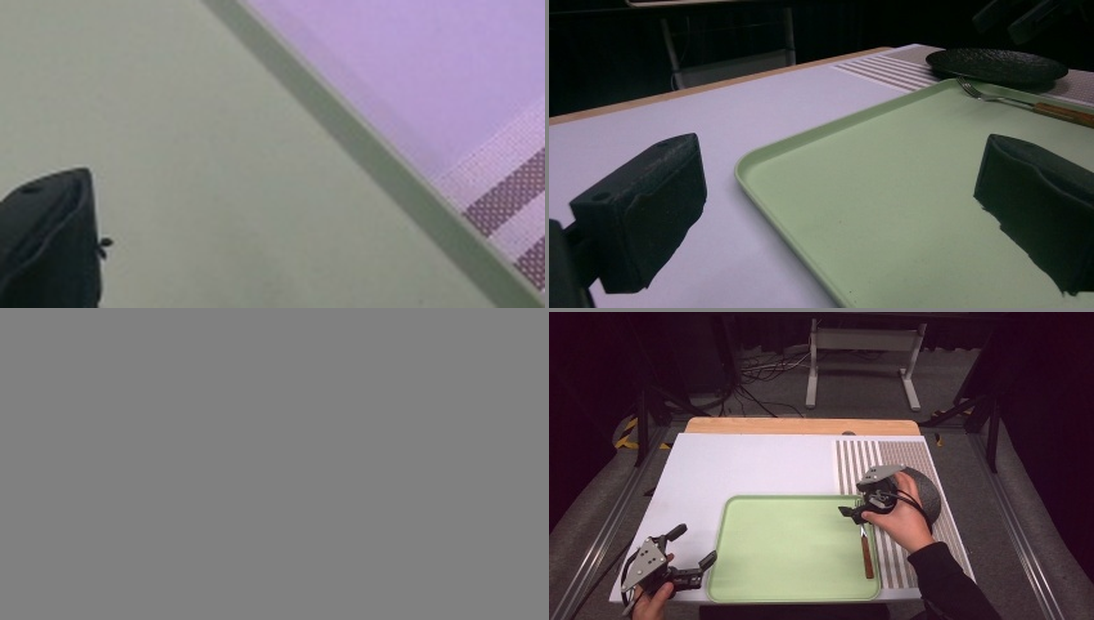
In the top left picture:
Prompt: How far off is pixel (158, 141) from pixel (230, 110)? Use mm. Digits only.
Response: 29

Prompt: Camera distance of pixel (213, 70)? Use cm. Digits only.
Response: 23.5

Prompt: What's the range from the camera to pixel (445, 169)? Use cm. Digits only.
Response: 21.4

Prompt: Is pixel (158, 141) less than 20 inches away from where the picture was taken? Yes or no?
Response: yes

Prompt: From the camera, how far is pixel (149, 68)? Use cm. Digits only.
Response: 23.8

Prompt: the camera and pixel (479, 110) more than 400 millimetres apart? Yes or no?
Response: no

